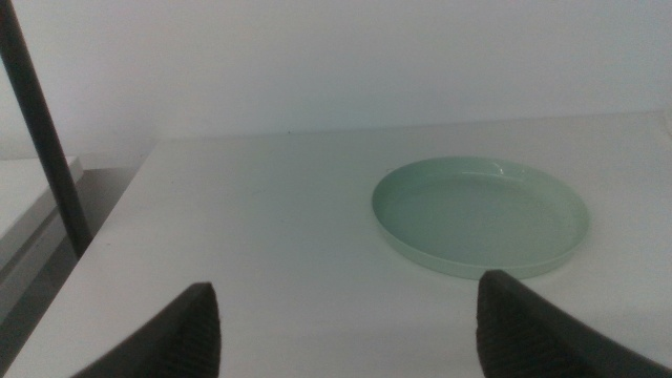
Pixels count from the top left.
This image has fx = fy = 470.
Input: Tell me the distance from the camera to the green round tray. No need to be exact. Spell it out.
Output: Four hundred thirty-six millimetres
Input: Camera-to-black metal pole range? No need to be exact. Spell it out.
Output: Three hundred fifty millimetres
